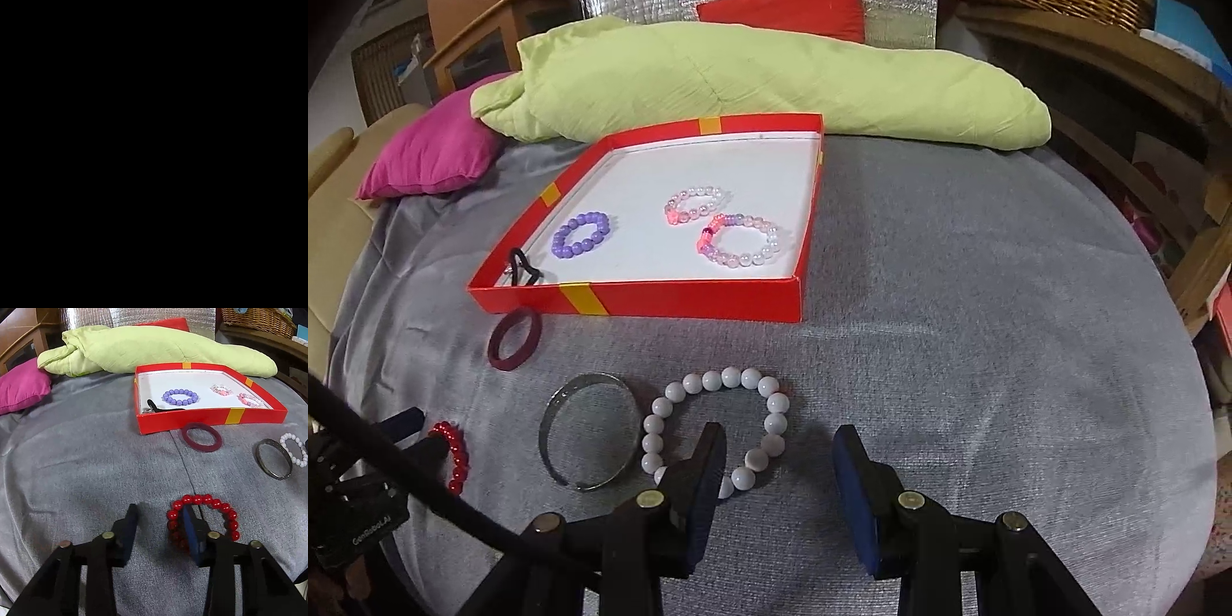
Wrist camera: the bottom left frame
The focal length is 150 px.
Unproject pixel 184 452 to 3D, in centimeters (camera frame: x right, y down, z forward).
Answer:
(3.5, -1.2, 16.2)

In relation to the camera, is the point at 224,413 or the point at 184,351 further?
the point at 184,351

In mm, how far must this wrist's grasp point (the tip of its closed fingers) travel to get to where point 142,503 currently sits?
16

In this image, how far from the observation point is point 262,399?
22.7cm

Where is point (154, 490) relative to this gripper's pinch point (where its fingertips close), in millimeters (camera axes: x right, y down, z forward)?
(-3, -15, 9)

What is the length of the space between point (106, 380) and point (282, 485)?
0.498 meters

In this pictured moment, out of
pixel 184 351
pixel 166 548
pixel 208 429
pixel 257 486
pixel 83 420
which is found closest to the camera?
pixel 166 548

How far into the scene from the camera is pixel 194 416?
17.4cm

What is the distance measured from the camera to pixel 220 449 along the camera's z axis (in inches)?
6.31

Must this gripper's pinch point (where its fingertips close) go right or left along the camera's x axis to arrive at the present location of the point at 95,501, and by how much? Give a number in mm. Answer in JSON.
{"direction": "left", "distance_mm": 64}

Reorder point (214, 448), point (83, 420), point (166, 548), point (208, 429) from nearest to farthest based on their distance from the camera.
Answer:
point (166, 548)
point (214, 448)
point (208, 429)
point (83, 420)

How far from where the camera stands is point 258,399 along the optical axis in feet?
0.784

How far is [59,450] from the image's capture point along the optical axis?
19.2 centimetres

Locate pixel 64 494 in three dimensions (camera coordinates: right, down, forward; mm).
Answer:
(-104, 36, 142)

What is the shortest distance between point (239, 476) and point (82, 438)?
0.708 feet

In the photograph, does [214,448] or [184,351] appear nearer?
[214,448]

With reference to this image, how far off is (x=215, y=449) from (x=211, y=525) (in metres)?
0.085

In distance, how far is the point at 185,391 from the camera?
24.2cm

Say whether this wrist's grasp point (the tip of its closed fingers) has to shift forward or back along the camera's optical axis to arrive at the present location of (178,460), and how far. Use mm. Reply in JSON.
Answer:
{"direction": "forward", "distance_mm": 28}

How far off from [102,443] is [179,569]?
0.563 feet

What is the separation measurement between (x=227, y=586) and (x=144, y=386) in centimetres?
34.0

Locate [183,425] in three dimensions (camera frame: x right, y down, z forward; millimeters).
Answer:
(38, -48, 185)

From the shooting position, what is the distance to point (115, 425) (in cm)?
21.2

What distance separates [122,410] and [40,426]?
223mm

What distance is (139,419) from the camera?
173mm

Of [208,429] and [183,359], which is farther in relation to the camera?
[183,359]

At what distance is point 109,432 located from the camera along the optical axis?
7.93 inches
